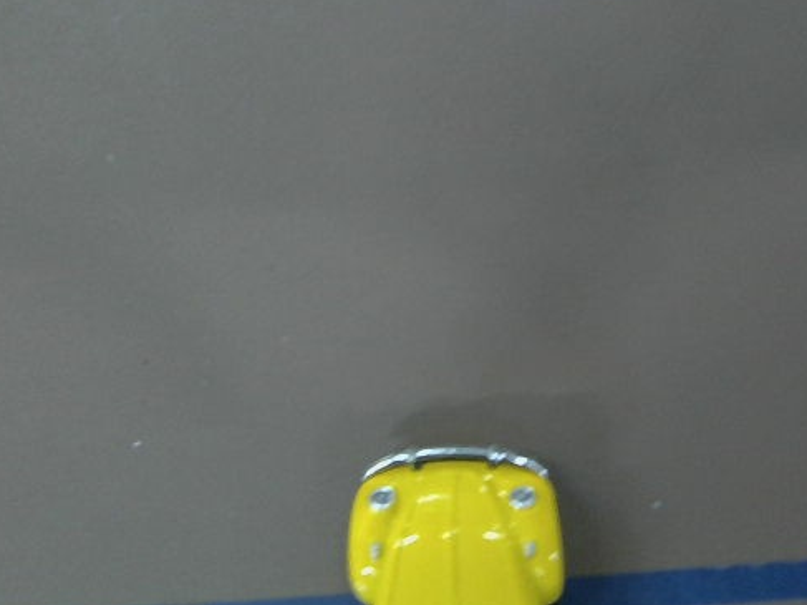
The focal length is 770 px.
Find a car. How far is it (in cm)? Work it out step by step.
Position in the image: (454, 557)
Edge pixels: (348, 543), (560, 543)
Span in pixels = 560 − 348 = 212 px
Real span ≈ 4.7 cm
Distance from the camera = focal length × real span ÷ span in pixels = 770 × 4.7 ÷ 212 = 17.1 cm
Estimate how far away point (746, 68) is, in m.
0.184
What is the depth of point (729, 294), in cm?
18.6
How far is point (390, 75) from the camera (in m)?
0.186
